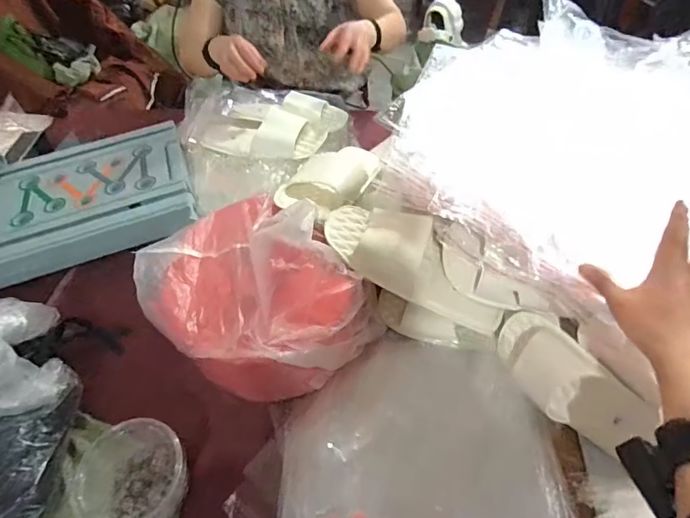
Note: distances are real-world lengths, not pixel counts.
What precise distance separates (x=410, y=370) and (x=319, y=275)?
0.626 ft

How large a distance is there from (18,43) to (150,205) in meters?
1.272

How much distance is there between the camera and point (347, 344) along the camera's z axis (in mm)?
549

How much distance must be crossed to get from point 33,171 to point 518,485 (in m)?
0.952

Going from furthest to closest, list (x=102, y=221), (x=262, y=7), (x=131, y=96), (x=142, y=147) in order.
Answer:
(x=131, y=96) > (x=262, y=7) > (x=142, y=147) > (x=102, y=221)

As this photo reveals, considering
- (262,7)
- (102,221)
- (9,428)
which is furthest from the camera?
(262,7)

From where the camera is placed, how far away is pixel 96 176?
79.7 cm

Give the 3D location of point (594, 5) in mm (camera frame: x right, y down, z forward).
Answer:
(701, -712, 1222)

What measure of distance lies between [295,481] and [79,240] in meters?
0.528

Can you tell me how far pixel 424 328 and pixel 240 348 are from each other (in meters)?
0.278

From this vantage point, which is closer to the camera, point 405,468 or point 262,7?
point 405,468

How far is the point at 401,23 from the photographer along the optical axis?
3.326 ft

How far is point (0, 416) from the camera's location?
19.39 inches

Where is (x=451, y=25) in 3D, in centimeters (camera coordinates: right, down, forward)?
(29.2, -64.2, 119.7)

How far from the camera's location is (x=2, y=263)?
694mm

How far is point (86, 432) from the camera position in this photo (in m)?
0.562

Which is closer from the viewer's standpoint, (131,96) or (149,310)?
(149,310)

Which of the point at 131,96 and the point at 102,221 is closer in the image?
the point at 102,221

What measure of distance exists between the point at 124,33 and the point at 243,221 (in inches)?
55.61

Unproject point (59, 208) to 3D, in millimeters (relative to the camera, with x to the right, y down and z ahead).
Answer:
(-490, -87, 747)

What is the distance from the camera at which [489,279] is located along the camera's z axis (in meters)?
0.576

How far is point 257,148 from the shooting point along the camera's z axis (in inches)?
32.10

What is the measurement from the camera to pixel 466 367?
579mm
